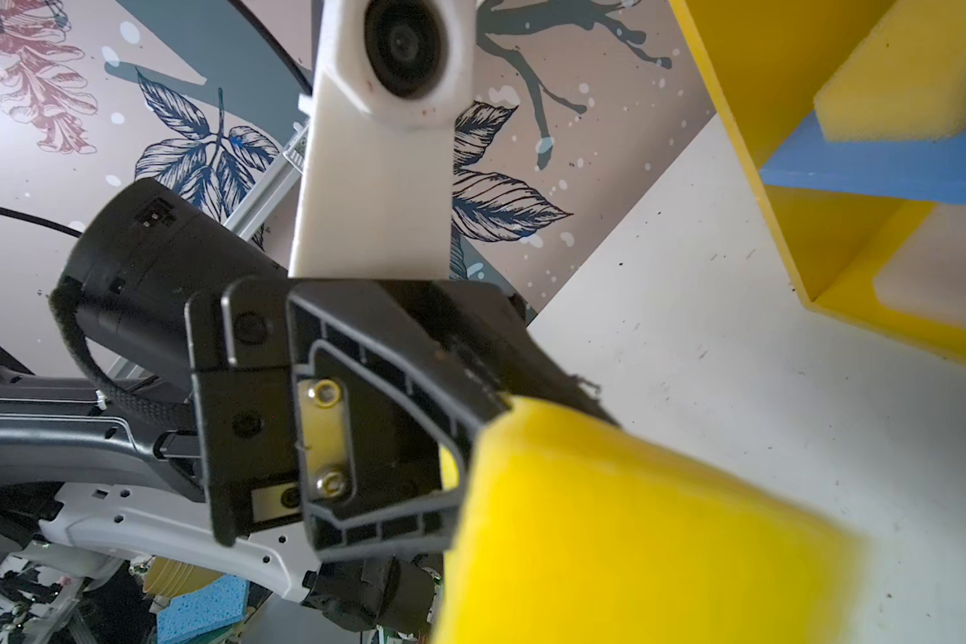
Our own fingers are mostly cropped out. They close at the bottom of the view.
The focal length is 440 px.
Q1. Checking alignment with the yellow sponge @ [944, 52]: does the arm go left or right? Answer in JSON.
A1. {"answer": "right"}

Q2. As viewed from the wrist camera, by how much is the yellow sponge @ [944, 52] above or below the gripper's line? (Unit: centimeters) Answer in JSON. Use signs: + is up.
A2. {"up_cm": 12.5}

Q3. How far in front of the tool tip does the yellow sponge @ [944, 52] sit along the approach axis, ignoring sideways offset? (Unit: centimeters) Answer in JSON.
A3. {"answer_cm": 18.5}

